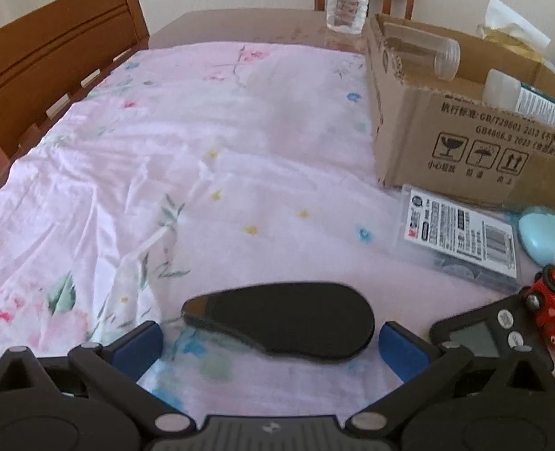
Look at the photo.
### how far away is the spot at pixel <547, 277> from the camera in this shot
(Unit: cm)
That's 13.4 centimetres.

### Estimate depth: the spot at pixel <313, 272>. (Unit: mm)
It's 169 millimetres away.

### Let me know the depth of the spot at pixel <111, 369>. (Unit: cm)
Around 7.7 centimetres.

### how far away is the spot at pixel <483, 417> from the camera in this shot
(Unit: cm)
5.2 centimetres, roughly.

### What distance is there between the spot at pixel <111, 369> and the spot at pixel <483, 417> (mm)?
About 93 millimetres apart.

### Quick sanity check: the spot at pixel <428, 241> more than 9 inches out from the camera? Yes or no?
No

